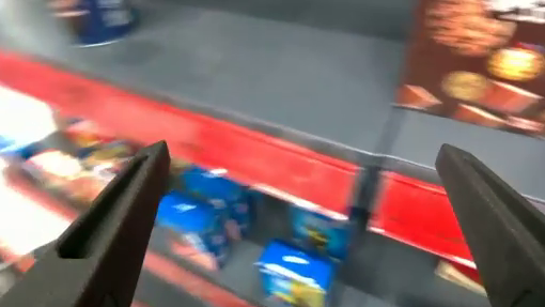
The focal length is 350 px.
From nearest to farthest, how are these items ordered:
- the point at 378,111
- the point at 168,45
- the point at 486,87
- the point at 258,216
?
1. the point at 486,87
2. the point at 378,111
3. the point at 168,45
4. the point at 258,216

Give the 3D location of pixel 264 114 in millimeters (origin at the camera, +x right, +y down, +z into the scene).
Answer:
(-6, -28, 257)

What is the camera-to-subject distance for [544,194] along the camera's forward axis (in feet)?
0.606

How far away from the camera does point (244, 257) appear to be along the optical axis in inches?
22.26

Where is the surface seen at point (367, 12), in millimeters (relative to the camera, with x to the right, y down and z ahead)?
(93, -138, 342)

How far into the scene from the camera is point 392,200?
0.705ft

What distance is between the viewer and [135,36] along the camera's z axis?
0.360 metres

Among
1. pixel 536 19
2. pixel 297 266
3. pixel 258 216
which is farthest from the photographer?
pixel 258 216

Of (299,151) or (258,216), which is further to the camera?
(258,216)

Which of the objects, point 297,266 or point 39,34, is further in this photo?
point 297,266

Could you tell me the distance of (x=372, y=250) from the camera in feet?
1.873

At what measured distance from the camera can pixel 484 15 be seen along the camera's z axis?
0.185 metres

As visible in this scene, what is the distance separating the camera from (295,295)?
0.484 m

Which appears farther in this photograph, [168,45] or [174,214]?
[174,214]

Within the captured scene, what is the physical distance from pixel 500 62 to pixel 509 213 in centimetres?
14.3

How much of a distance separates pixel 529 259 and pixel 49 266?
10.3 cm

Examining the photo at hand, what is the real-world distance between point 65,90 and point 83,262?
0.325 m

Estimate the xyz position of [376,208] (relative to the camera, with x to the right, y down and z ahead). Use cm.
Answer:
(6.7, 3.5, 22.3)

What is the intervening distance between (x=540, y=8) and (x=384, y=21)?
0.547ft

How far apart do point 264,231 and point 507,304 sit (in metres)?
0.520

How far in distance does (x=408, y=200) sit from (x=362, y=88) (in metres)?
0.097

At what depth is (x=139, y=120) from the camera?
1.006ft

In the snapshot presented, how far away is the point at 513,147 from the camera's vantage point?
0.688 ft
